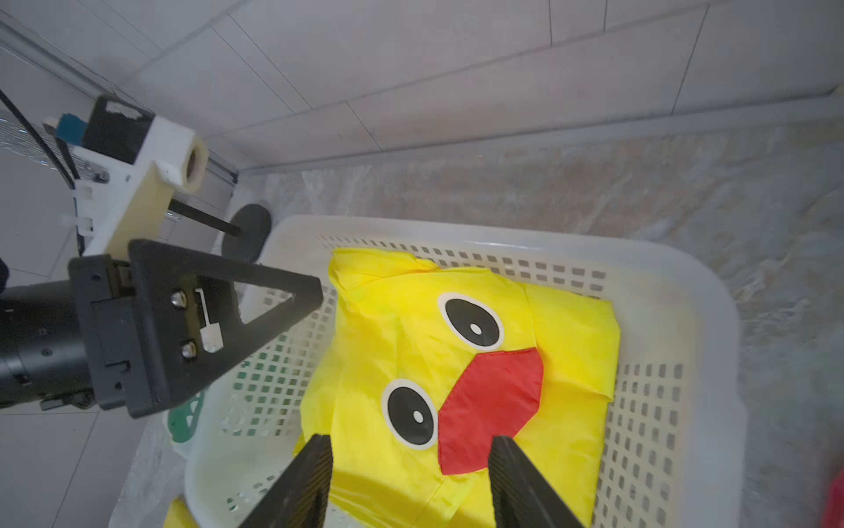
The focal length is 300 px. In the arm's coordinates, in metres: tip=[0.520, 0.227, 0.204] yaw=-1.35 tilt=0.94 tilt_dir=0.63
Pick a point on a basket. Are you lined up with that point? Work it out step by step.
Basket: at (712, 320)
Spot straight below the gripper: (513, 417)
Gap right in the image: about 0.107 m
Gap up in the image: about 0.044 m
Image right, in the arm's axes = (cos(yaw), sin(yaw)) = (cos(-1.35), sin(-1.35)) = (0.219, -0.976)
Image up, in the arm's axes = (-sin(yaw), cos(yaw)) = (0.976, 0.219)
Move = gap right * image right + gap up * image up = 0.107 * (0.219, -0.976) + 0.044 * (0.976, 0.219) = (0.066, -0.095) m
Target = tip + move = (0.520, 0.227) + (0.066, -0.095) = (0.586, 0.132) m
Distance to move = sqrt(0.066^2 + (-0.095)^2) = 0.116 m
Lined up (within 0.02 m)? 0.116 >= 0.02, so no
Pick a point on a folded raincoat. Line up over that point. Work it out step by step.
Folded raincoat: at (456, 320)
Spot straight below the gripper: (513, 417)
Gap right in the image: about -0.035 m
Gap up in the image: about 0.069 m
Image right, in the arm's axes = (cos(yaw), sin(yaw)) = (cos(-1.35), sin(-1.35)) = (0.219, -0.976)
Image up, in the arm's axes = (-sin(yaw), cos(yaw)) = (0.976, 0.219)
Move = gap right * image right + gap up * image up = -0.035 * (0.219, -0.976) + 0.069 * (0.976, 0.219) = (0.060, 0.049) m
Target = tip + move = (0.520, 0.227) + (0.060, 0.049) = (0.580, 0.276) m
Distance to move = sqrt(0.060^2 + 0.049^2) = 0.077 m
Lined up to begin with (within 0.02 m)? 0.077 >= 0.02, so no
